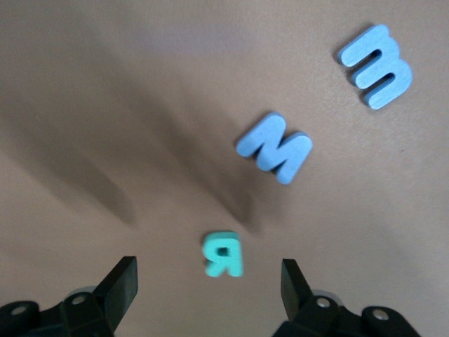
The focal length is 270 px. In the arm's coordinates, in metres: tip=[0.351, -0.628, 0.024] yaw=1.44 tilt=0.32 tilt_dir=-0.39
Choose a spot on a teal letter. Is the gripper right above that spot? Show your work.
Teal letter: at (224, 254)
Where the gripper would land: (214, 249)
Gap right in the picture ≈ 0.007 m
Gap up in the picture ≈ -0.004 m
Picture right, in the arm's axes = (cos(yaw), sin(yaw)) = (cos(1.44), sin(1.44)) = (0.130, 0.991)
Picture up, in the arm's axes = (-sin(yaw), cos(yaw)) = (-0.991, 0.130)
Move = gap right × picture right + gap up × picture up = 0.007 × (0.130, 0.991) + (-0.004) × (-0.991, 0.130) = (0.005, 0.006) m
Goal = tip + move = (0.351, -0.628) + (0.005, 0.006) = (0.356, -0.622) m
Distance to move = √(0.005² + 0.006²) = 0.008 m
Lined up (within 0.02 m)? 0.008 < 0.02, so yes
